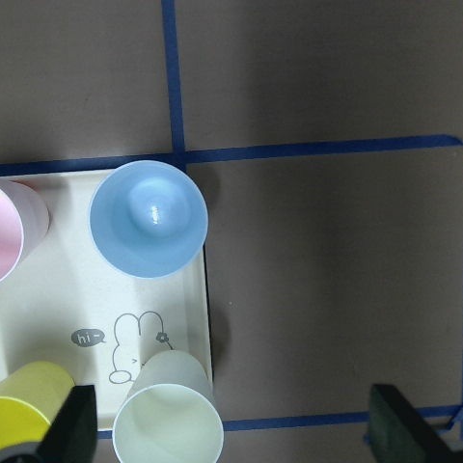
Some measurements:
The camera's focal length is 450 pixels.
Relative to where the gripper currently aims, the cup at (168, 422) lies 4.2 centimetres left and 12.5 centimetres down.
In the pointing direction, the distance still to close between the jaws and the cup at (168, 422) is 20.3 centimetres.
